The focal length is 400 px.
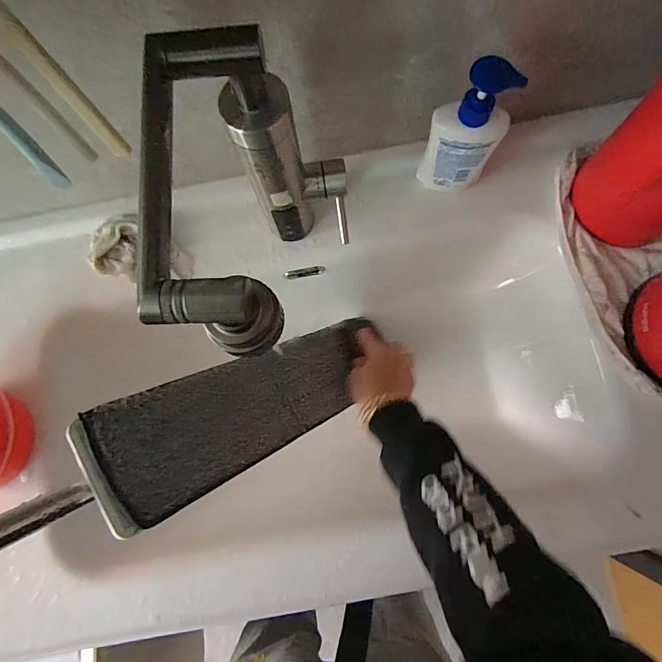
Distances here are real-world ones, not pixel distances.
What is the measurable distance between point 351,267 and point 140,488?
0.355m

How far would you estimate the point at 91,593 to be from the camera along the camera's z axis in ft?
1.456

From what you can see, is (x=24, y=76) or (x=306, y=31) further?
(x=306, y=31)

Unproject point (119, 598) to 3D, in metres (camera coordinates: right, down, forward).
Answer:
(-0.232, 0.293, 0.437)

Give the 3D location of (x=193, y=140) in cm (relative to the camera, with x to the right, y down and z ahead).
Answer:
(-15.2, -21.0, 44.3)

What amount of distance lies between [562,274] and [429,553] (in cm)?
35.5

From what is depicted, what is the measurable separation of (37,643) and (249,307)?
18.80 inches

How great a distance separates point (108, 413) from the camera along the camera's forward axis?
32.3 cm

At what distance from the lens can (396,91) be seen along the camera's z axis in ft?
1.446

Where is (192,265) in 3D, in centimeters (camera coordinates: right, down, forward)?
(-17.5, -8.4, 50.7)

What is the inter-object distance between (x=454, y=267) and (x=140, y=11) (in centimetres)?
42.6

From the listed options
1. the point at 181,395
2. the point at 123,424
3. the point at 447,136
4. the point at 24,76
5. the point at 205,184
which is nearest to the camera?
the point at 24,76

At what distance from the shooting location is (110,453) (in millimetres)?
306

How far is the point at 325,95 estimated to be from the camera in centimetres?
42.3

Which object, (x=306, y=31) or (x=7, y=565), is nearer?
(x=306, y=31)

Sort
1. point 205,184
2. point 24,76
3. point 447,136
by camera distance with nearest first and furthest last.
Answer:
point 24,76 < point 447,136 < point 205,184

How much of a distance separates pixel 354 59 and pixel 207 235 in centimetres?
25.3

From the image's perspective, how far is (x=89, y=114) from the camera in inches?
11.04

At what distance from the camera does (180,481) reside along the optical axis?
0.326 m

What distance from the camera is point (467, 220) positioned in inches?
20.57

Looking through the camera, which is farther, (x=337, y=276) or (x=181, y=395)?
(x=337, y=276)

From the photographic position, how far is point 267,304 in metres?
0.268

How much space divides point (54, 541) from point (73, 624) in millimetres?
89
